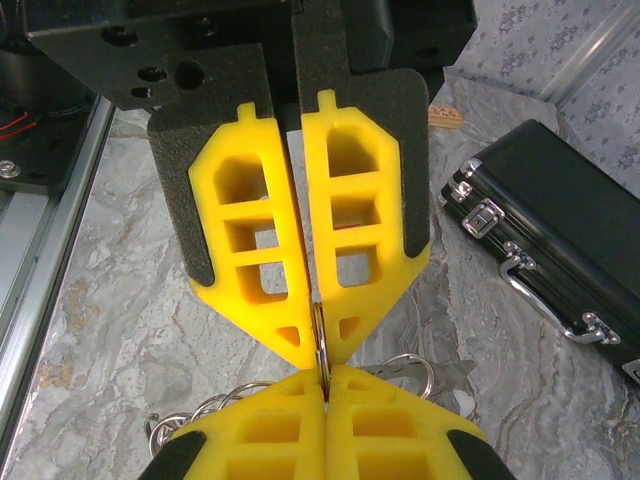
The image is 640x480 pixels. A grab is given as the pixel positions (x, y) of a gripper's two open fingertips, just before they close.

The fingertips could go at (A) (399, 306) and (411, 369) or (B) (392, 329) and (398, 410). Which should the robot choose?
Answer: B

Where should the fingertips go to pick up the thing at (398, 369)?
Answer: [[394, 334], [408, 404]]

